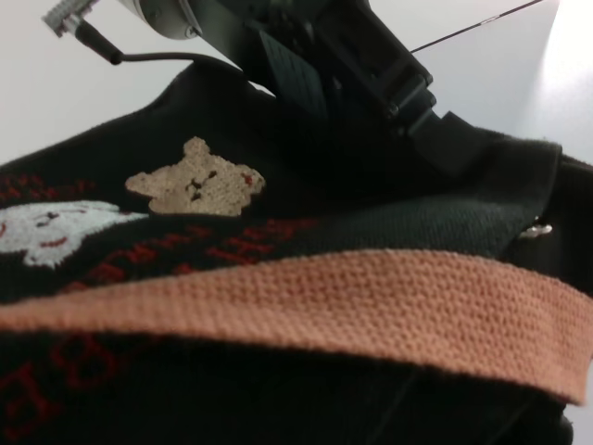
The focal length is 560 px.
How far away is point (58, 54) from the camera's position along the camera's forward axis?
0.67m

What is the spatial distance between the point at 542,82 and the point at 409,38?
18.8cm

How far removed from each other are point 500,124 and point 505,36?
0.468ft

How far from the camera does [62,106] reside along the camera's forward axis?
0.69 metres

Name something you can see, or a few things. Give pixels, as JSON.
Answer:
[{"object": "strap", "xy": [324, 306]}]

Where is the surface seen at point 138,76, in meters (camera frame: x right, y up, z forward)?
(-0.206, 0.185, 0.709)

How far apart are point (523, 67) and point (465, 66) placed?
0.08 meters

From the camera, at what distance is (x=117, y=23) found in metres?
0.68

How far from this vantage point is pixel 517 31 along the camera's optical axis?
2.588ft

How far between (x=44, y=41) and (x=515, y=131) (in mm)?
586

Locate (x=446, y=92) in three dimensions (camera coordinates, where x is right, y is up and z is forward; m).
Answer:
(0.194, 0.179, 0.764)

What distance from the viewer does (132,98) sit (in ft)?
2.34

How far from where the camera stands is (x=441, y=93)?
0.76 m

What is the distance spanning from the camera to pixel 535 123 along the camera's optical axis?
2.403ft

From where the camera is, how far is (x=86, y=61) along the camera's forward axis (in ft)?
2.25
